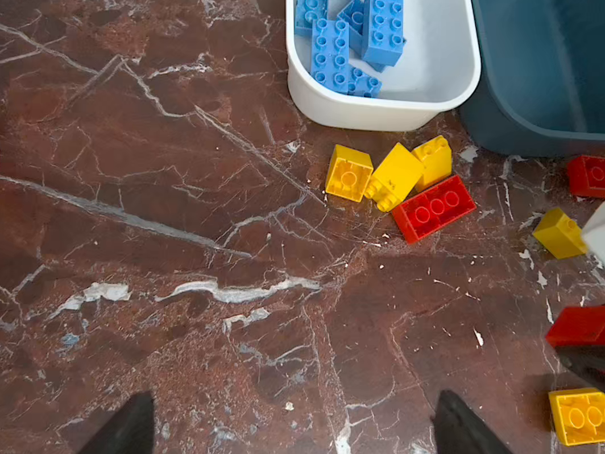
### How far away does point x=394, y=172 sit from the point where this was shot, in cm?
31.4 cm

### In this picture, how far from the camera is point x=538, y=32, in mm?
418 mm

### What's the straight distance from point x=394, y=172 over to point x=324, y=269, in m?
0.094 m

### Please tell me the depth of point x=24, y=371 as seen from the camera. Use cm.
26.2 cm

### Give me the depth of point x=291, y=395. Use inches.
11.5 in

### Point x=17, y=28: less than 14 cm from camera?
nope

